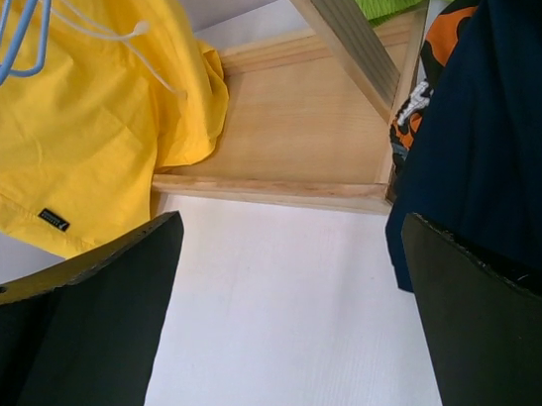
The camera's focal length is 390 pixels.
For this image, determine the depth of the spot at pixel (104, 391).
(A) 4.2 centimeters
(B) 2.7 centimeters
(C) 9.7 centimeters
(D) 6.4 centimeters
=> (C) 9.7 centimeters
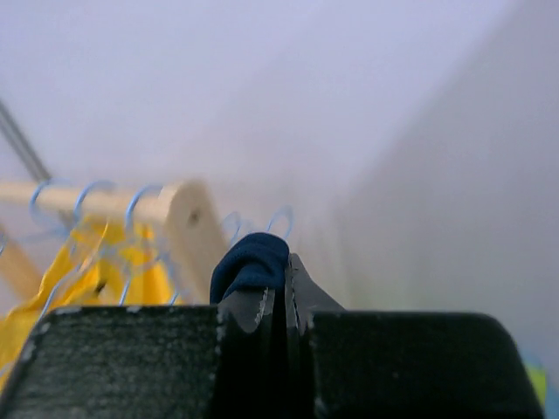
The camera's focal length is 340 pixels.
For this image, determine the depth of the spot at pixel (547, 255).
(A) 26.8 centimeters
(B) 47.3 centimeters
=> (B) 47.3 centimeters
